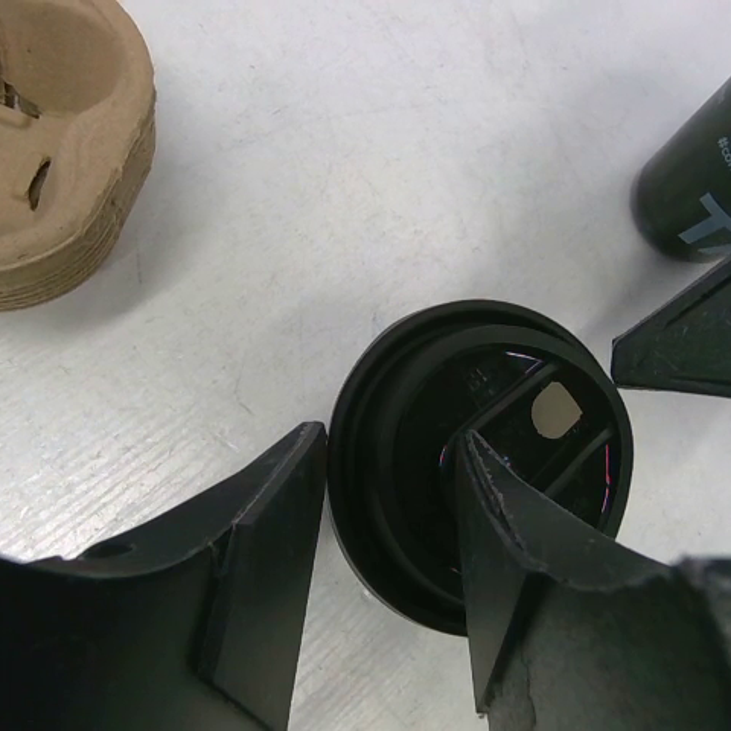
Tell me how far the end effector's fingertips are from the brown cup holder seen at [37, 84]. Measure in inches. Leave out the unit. 6.8
